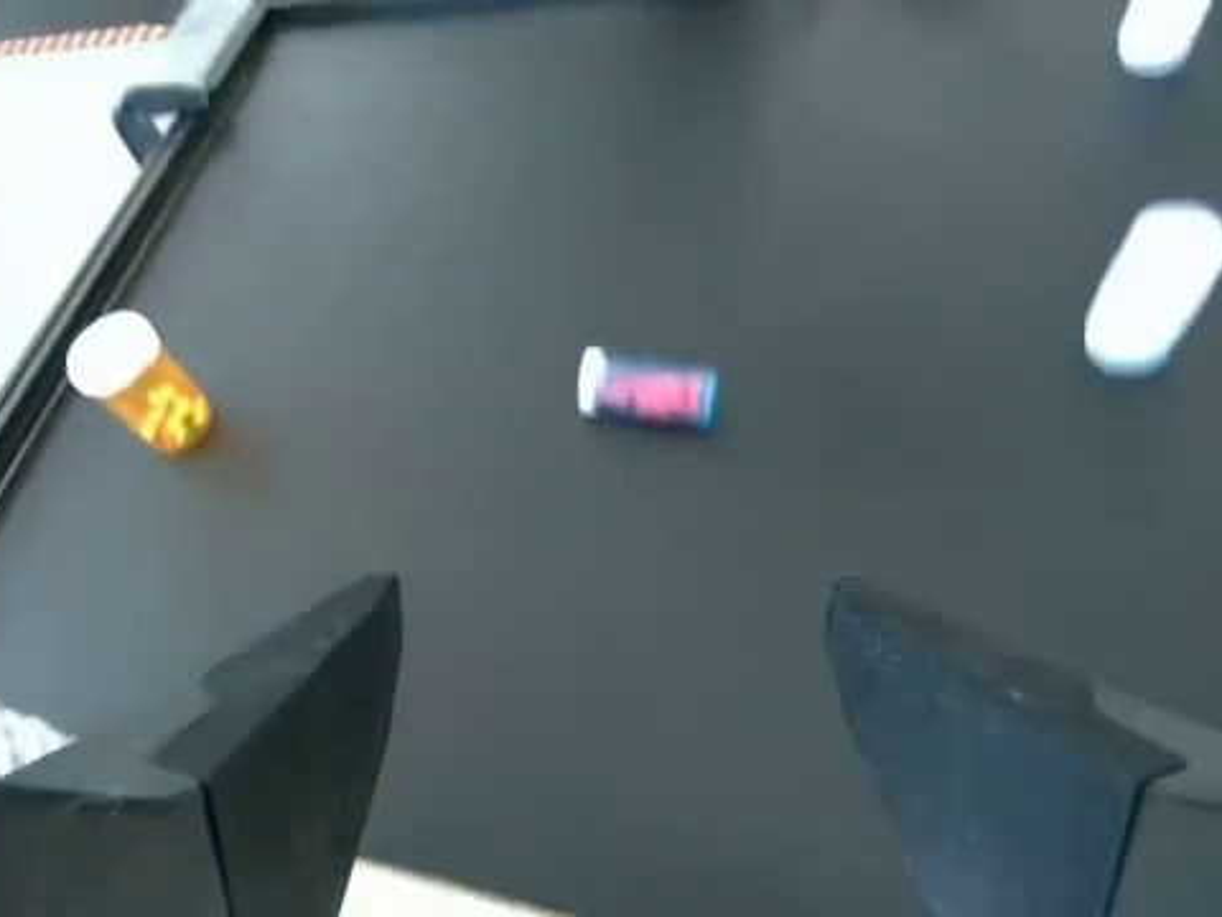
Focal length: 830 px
[request] Is the white cap at x=113, y=352's width under 0.12 metres?
[reply] yes
[request] Tell me the distance between the camera and the white cap at x=113, y=352.
[reply] 0.410 metres
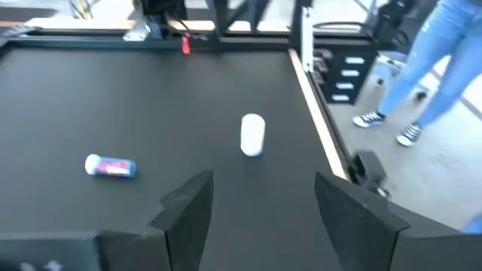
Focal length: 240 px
[request] Tell me the distance between the camera and the white bottle at x=253, y=125.
[reply] 0.353 metres
